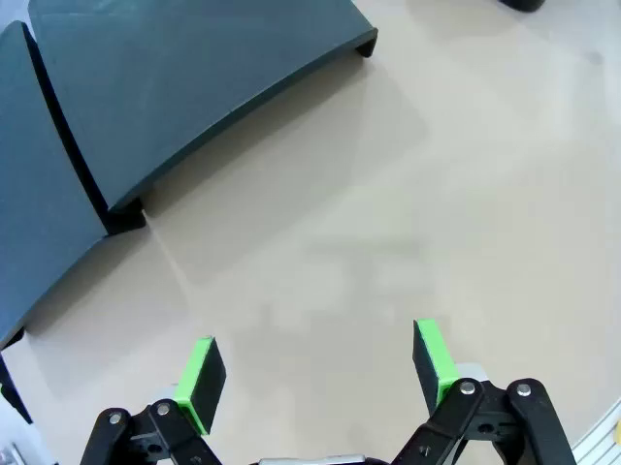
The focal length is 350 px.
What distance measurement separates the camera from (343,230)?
24.9cm

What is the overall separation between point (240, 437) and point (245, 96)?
24.8cm

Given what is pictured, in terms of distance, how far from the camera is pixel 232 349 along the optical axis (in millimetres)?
252

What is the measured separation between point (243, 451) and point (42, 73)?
1.145 ft

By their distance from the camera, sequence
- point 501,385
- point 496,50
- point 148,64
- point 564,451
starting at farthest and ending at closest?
1. point 496,50
2. point 501,385
3. point 148,64
4. point 564,451

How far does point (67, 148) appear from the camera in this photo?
0.670ft

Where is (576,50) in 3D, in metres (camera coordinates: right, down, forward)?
(0.252, -0.179, 0.232)

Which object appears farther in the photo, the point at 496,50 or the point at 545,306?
the point at 496,50

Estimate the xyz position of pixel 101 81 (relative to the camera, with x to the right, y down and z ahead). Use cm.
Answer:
(-14.8, -11.0, 19.9)

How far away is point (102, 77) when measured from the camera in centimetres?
19.9

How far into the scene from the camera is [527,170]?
0.232 meters

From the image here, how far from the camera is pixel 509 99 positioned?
23.9 centimetres

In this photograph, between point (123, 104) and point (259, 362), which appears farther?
point (259, 362)

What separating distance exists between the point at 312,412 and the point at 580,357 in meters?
0.217

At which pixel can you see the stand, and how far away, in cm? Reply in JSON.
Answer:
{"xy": [195, 78], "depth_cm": 19.7}

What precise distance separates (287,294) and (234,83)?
14.8 centimetres

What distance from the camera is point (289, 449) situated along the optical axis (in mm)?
238

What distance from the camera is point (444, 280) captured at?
0.235 metres
